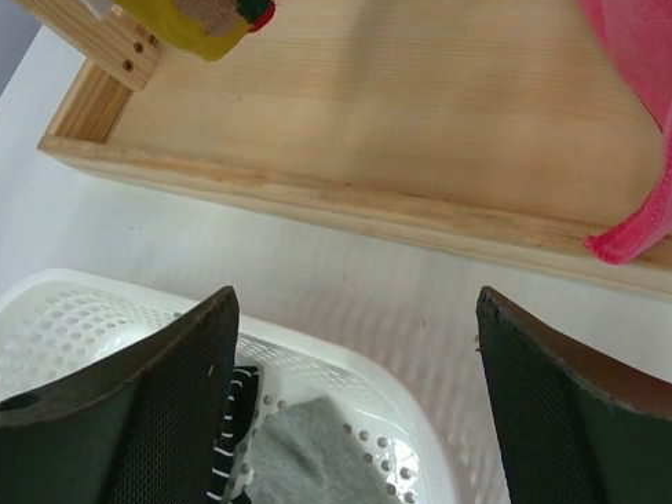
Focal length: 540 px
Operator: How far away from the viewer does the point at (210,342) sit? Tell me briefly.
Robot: It's roughly 12.2 cm from the lens.
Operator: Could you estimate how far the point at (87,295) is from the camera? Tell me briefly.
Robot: 37.3 cm or so.
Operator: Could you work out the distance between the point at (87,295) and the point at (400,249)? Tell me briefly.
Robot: Looks like 21.3 cm.
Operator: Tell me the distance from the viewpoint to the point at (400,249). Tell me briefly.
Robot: It's about 34.5 cm away.
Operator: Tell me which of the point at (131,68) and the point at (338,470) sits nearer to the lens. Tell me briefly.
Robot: Looks like the point at (338,470).
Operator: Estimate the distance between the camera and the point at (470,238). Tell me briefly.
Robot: The camera is 27.9 cm from the point at (470,238).
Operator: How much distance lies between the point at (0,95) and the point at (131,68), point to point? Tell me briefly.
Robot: Around 35.2 cm, point to point.
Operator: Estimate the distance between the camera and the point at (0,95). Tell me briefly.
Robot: Looks like 75.7 cm.
